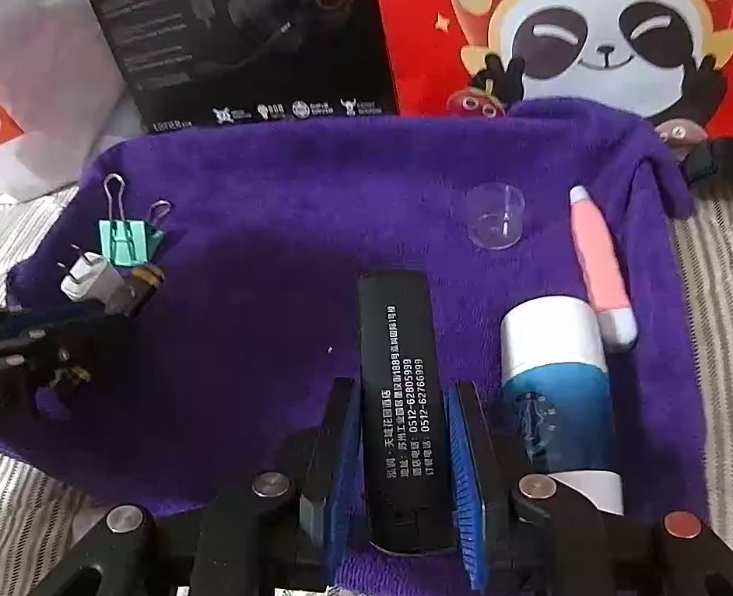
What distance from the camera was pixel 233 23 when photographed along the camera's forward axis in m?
0.25

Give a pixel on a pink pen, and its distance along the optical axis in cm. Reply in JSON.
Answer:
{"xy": [601, 273], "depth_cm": 17.9}

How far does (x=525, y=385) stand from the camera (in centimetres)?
13.9

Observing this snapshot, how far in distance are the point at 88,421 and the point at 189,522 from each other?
0.17 metres

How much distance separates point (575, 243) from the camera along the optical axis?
7.95 inches

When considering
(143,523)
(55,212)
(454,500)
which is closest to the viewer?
(143,523)

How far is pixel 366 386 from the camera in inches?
4.80

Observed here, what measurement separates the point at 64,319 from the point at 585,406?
0.691ft

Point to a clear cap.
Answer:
(496, 215)

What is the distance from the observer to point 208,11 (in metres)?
0.25

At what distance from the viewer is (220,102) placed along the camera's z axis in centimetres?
30.6

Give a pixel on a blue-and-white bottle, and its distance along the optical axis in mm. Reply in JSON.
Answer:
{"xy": [559, 382], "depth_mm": 134}

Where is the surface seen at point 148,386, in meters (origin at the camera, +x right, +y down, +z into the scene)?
(-0.104, 0.042, 0.208)

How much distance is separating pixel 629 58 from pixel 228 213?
0.23 m

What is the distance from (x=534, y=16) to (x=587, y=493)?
0.669ft

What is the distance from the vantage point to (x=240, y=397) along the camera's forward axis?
19.6 cm

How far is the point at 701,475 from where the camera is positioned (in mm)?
108

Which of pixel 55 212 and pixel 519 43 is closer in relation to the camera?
pixel 519 43

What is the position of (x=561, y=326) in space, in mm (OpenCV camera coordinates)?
(62, 10, 145)

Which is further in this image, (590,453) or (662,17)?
(662,17)
